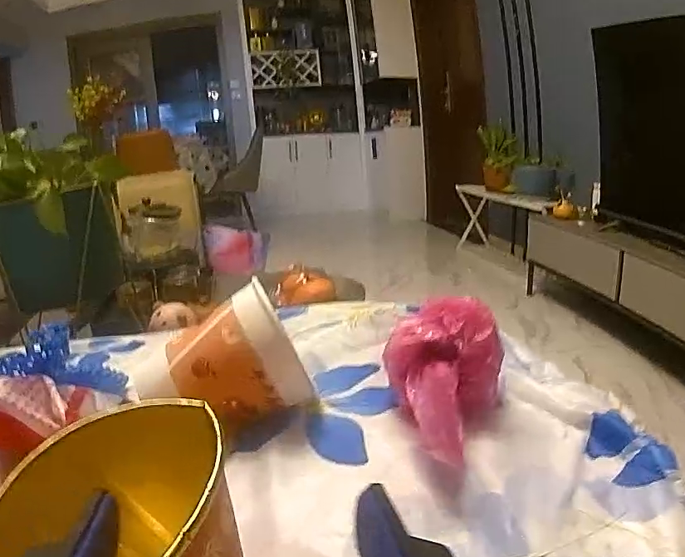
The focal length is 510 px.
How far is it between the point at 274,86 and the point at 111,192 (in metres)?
4.55

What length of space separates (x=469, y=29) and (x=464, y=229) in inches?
58.92

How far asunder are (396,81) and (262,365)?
4721 mm

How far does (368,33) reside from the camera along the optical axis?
4.51m

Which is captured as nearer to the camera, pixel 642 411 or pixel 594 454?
pixel 594 454

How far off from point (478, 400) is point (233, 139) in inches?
195.48

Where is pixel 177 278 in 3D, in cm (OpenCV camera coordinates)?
(-30.8, -0.5, 93.4)

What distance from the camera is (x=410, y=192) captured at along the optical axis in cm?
461.7

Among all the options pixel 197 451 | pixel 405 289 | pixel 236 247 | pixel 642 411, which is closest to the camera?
pixel 197 451

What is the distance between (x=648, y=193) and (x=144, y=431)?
2.17 meters

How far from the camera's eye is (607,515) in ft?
0.59

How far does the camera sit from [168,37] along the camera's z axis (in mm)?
4527

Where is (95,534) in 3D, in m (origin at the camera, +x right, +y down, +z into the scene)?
(-0.048, 0.050, 0.084)

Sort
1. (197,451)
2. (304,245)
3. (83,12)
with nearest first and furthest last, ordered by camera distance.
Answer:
(197,451) < (304,245) < (83,12)

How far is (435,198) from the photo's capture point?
4.40 meters

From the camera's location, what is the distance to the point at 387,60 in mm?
4336

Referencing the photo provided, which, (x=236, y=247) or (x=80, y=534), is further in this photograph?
(x=236, y=247)

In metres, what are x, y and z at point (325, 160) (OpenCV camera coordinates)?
(-0.139, -1.165, 4.983)

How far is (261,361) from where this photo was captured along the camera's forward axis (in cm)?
23.7

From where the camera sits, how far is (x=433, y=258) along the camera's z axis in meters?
3.13

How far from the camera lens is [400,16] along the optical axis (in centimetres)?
422.0

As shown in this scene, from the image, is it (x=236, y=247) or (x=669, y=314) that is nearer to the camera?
(x=669, y=314)

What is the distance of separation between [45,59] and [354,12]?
3.07 m
